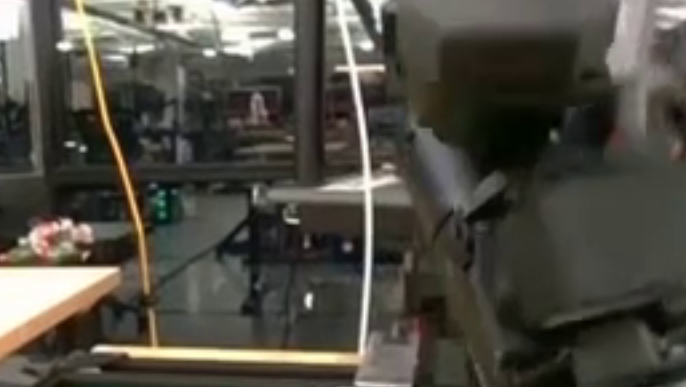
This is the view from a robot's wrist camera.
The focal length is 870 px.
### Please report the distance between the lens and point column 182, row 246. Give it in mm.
That's 3454mm.

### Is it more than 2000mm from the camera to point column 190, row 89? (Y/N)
Y

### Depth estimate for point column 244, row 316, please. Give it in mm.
Estimated at 3433mm.

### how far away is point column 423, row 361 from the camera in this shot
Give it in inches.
Its depth is about 30.9in.

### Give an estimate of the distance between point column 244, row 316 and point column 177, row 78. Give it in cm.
approx 100.0cm

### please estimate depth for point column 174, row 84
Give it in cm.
Somewhere near 353.3cm.

